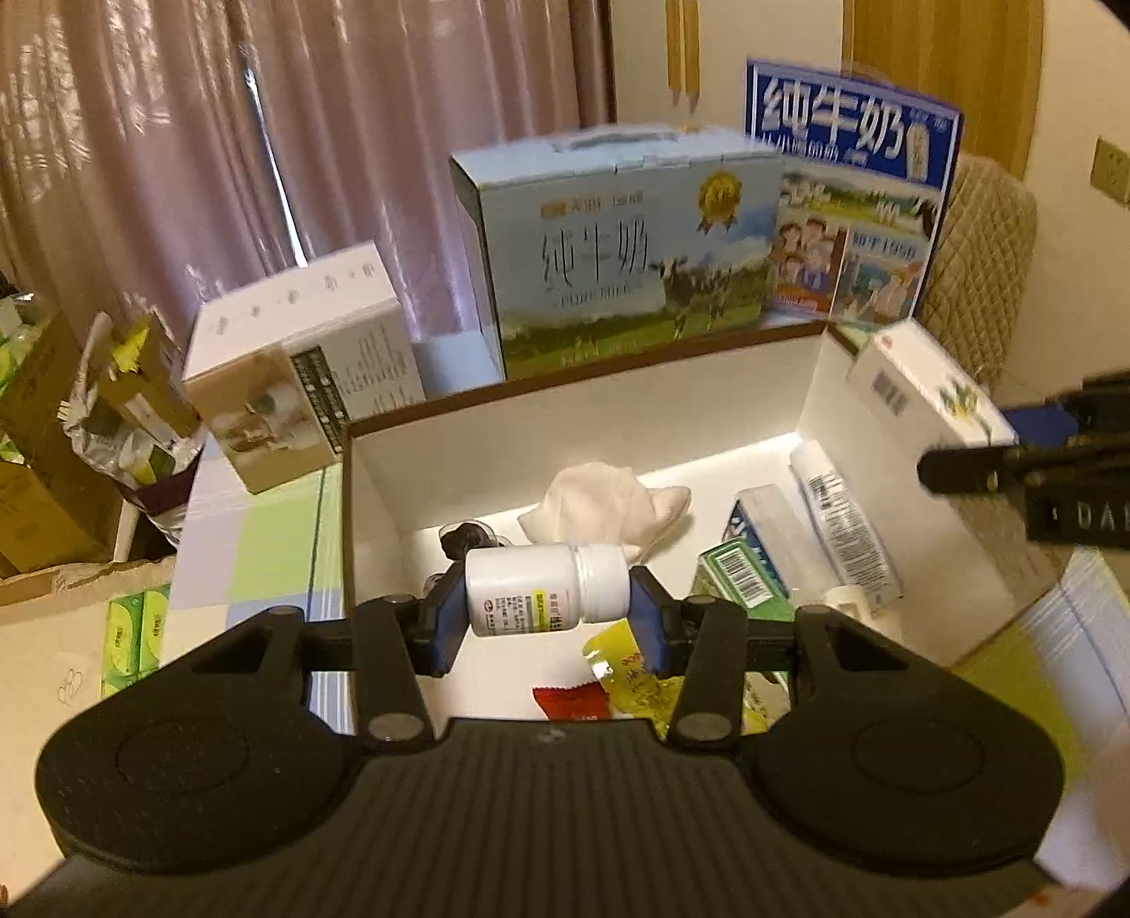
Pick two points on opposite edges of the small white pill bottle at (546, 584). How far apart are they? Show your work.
Actual size: about 2.5 cm
Edge pixels: (544, 545), (550, 631)
Size in pixels = sqrt((550 - 544)^2 + (631 - 545)^2) = 86 px
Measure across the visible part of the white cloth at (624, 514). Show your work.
Actual size: about 8.9 cm
Edge pixels: (544, 498), (673, 525)
Size in pixels = sqrt((673 - 544)^2 + (525 - 498)^2) = 132 px
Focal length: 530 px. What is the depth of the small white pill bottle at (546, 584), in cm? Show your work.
Depth = focal length * actual size / size in pixels = 530 * 2.5 / 86 = 15.4 cm
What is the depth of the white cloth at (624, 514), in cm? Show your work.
Depth = focal length * actual size / size in pixels = 530 * 8.9 / 132 = 35.7 cm
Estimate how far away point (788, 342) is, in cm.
34.4
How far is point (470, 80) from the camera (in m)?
1.013
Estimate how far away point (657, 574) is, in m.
0.345
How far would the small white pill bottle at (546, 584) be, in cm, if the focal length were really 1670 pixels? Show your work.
Depth = focal length * actual size / size in pixels = 1670 * 2.5 / 86 = 48.5 cm
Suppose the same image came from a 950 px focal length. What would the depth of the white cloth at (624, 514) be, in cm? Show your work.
Depth = focal length * actual size / size in pixels = 950 * 8.9 / 132 = 64.1 cm
